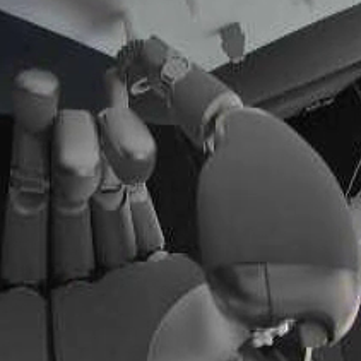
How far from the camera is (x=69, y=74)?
0.577 feet

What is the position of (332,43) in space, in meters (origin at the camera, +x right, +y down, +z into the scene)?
(0.260, -0.170, 0.310)

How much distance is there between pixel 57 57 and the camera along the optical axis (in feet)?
0.483

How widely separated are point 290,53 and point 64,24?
0.315 metres

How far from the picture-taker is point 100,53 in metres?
0.164

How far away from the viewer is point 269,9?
6.39 inches

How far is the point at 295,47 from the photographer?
0.928ft

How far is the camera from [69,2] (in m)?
0.098

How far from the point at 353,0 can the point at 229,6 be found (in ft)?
0.507

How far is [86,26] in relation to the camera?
0.122 meters

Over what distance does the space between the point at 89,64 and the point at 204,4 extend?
0.335 feet

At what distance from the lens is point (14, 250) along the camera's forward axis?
2.83 inches

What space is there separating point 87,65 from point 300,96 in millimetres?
927

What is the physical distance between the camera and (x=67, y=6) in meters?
0.099

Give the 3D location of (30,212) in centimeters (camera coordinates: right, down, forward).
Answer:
(-5.7, 1.2, 7.8)

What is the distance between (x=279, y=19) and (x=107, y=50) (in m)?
0.159

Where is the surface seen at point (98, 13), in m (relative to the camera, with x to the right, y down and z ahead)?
(-0.048, -0.077, 0.114)
